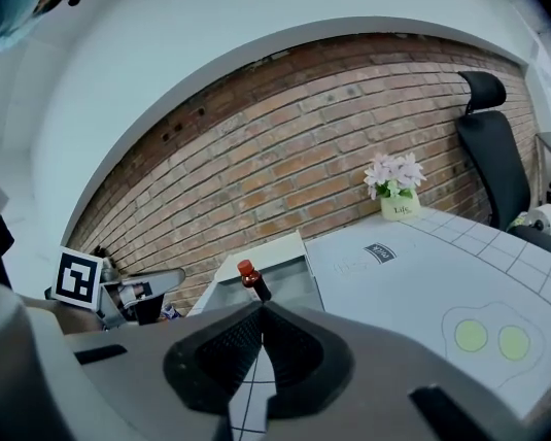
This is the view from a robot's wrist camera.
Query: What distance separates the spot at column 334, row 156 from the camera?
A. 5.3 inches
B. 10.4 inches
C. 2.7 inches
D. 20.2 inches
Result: D. 20.2 inches
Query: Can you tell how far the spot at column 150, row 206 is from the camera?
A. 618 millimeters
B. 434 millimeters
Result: A. 618 millimeters
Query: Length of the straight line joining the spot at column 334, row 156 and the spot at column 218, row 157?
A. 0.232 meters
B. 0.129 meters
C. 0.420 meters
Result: C. 0.420 meters
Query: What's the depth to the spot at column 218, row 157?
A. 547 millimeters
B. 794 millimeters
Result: A. 547 millimeters
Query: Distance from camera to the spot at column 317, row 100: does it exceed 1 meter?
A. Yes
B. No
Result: B. No
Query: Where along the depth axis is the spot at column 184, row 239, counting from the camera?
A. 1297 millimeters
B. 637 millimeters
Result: B. 637 millimeters
